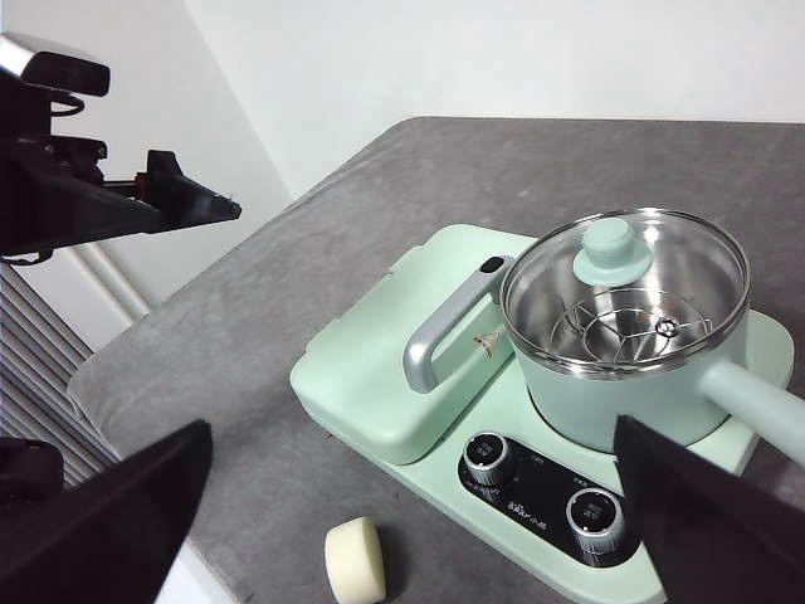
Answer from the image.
To grab the green knob, should the gripper move toward the right or left side of the image? -> right
If a printed copy of the photo were rotated by 180 degrees once, where would the green knob be, left or right? -> left
